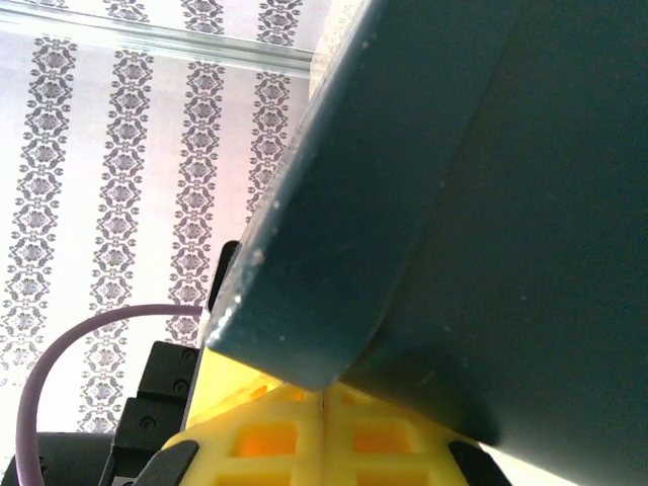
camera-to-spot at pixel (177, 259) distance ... 750 mm
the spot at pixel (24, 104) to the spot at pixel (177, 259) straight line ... 388 mm
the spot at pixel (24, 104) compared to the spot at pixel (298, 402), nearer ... the spot at pixel (298, 402)
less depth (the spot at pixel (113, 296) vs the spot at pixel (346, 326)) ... the spot at pixel (346, 326)
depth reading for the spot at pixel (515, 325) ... 52 mm
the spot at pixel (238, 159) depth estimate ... 791 mm
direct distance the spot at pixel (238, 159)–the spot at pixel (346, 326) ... 782 mm
